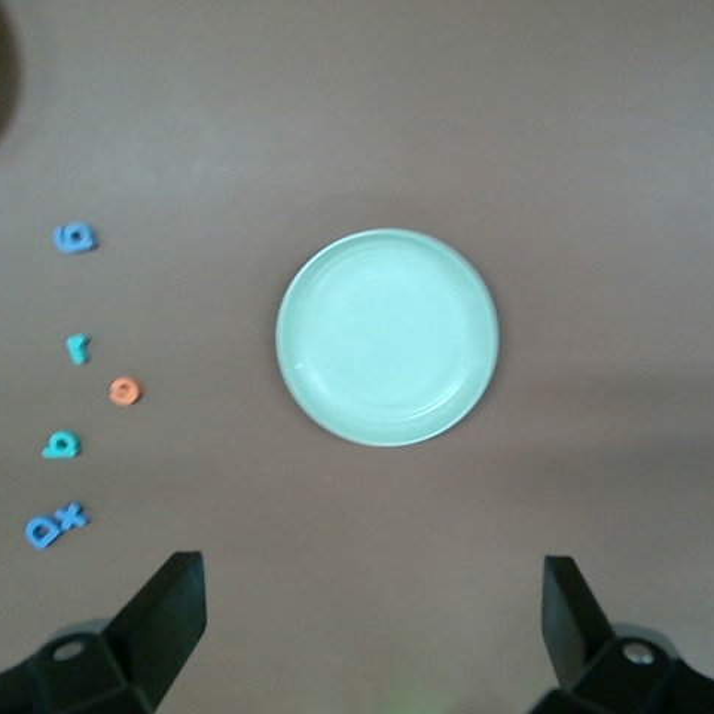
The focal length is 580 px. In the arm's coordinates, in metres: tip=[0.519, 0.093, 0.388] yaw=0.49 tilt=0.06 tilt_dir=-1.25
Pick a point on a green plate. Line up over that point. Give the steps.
Green plate: at (388, 330)
Going straight down, the gripper lands at: (405, 352)
Error right in the picture ≈ -0.015 m
Error up in the picture ≈ 0.021 m
Picture right, in the arm's axes = (cos(yaw), sin(yaw)) = (cos(0.49), sin(0.49)) = (0.882, 0.471)
Picture up, in the arm's axes = (-sin(yaw), cos(yaw)) = (-0.471, 0.882)
Move = error right * picture right + error up * picture up = -0.015 * (0.882, 0.471) + 0.021 * (-0.471, 0.882) = (-0.023, 0.011) m
New position = tip + move = (0.519, 0.093) + (-0.023, 0.011) = (0.496, 0.104) m
Distance to move = sqrt((-0.023)^2 + 0.011^2) = 0.025 m
Already lined up (within 0.02 m)? 0.025 >= 0.02, so no
